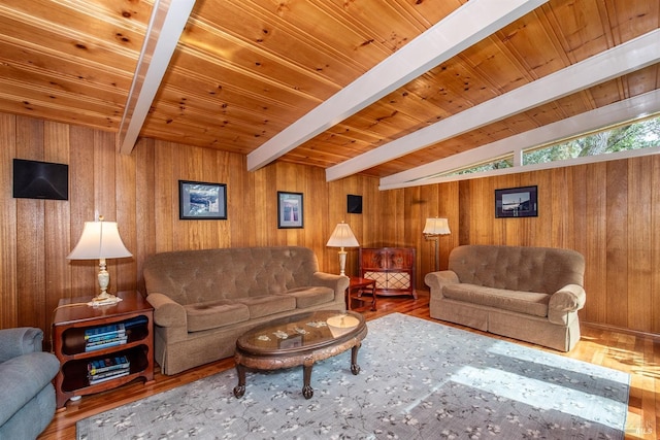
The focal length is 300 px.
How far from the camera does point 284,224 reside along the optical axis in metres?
4.46

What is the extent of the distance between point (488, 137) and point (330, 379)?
142 inches

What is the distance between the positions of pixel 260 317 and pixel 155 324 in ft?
3.06

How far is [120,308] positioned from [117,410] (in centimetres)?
72

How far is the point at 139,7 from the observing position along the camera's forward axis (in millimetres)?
1577

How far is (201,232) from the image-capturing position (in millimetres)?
3668

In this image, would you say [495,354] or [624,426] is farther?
[495,354]

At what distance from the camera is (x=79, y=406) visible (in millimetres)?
2119

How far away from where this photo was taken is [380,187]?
605 centimetres

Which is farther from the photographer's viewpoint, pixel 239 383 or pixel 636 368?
pixel 636 368

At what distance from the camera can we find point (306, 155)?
4.26m

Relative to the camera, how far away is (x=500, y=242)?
4484 mm

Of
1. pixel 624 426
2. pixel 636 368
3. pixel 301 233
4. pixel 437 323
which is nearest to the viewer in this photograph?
pixel 624 426

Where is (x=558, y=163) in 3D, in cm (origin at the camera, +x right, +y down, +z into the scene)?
(298, -74, 389)

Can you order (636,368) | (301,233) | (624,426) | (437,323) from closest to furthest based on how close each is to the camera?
(624,426) < (636,368) < (437,323) < (301,233)

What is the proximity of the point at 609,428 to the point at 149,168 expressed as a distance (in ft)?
14.5

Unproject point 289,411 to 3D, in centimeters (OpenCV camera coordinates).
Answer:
(-28, 130, 201)

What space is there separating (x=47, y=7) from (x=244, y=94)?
124cm

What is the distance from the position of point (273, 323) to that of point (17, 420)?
62.8 inches

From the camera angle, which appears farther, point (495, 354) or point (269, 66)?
point (495, 354)

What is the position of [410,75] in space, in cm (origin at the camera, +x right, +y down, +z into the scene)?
(57, -102, 211)

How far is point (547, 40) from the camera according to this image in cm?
214

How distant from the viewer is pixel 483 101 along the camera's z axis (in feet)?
9.66
